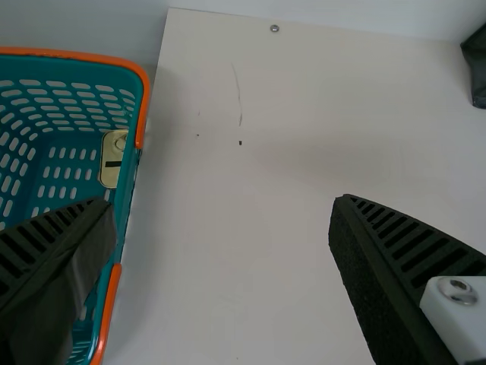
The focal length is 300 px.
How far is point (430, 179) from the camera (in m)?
0.409
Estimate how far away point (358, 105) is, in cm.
43.7
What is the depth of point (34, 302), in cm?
6.6
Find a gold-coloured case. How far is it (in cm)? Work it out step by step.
Pixel: (112, 169)
Edges: (105, 186), (116, 130)
Size in pixels = sqrt((116 - 105)**2 + (186 - 130)**2) = 57 px
Real size ~ 9.7 cm
Depth = focal length * real size / size in pixels = 300 * 9.7 / 57 = 51.1 cm
